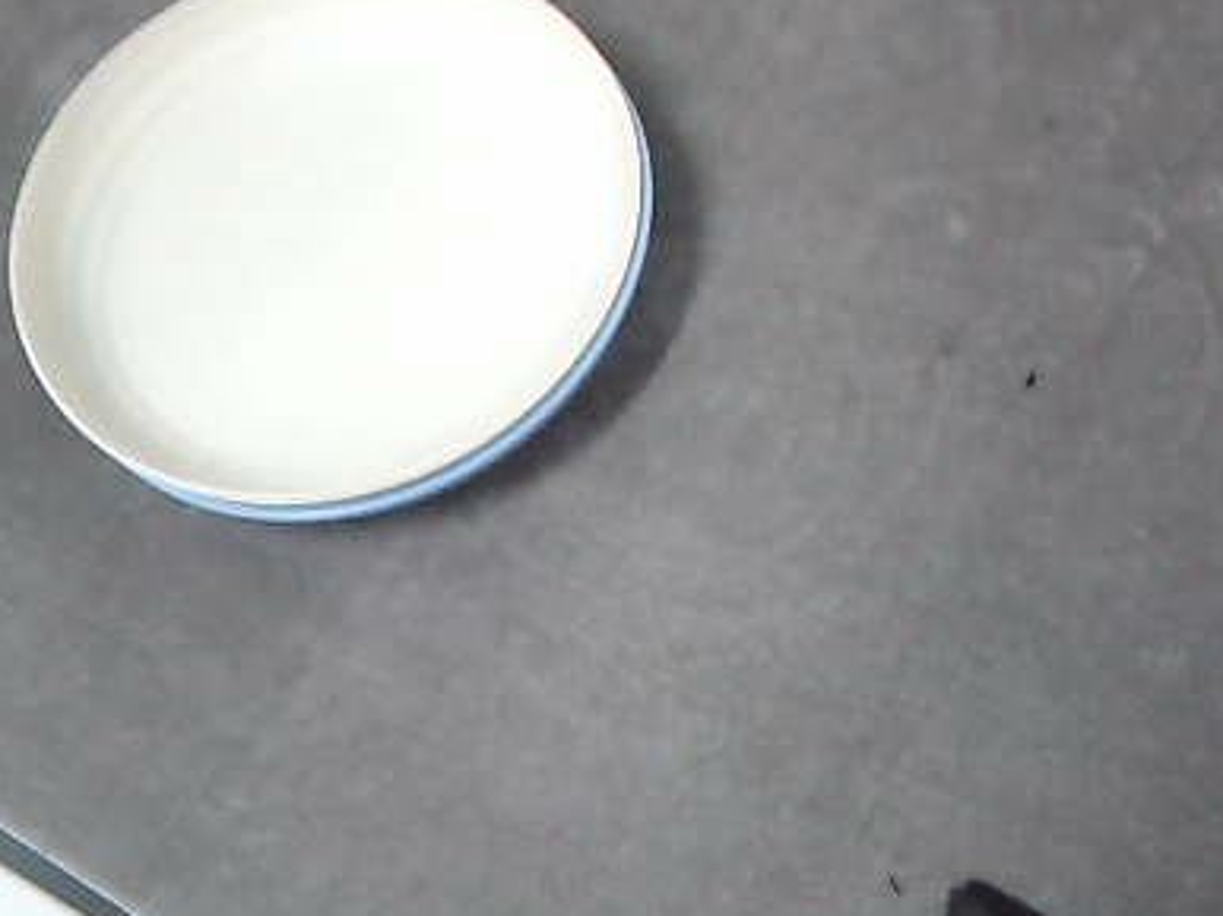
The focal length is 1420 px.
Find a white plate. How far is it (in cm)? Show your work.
Location: (334, 213)
Endpoints: (63, 413), (598, 56)
Size in the image = √((598 − 63)² + (413 − 56)²) = 643 px
Actual size ≈ 20.1 cm
Depth = focal length × actual size ÷ size in the image = 1420 × 20.1 ÷ 643 = 44.4 cm
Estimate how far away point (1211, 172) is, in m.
0.409
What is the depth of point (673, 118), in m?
0.465
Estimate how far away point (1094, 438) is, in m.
0.389
